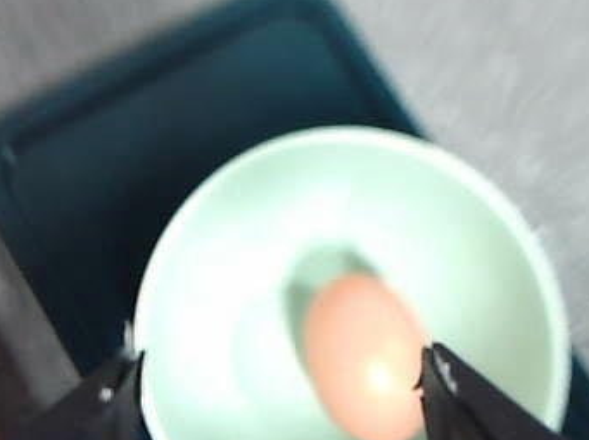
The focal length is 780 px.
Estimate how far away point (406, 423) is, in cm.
28.2
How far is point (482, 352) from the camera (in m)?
0.28
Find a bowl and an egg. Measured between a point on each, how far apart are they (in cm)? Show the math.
Bowl: at (320, 204), depth: about 29.4 cm
Egg: at (365, 339), depth: about 29.0 cm
Gap in the image plane: about 5.2 cm
Depth gap = 29.4 - 29.0 = 0.4 cm
Total distance = sqrt(gap in the image plane^2 + depth gap^2) = sqrt(5.2^2 + 0.4^2) = 5.2 cm
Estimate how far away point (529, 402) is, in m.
0.25
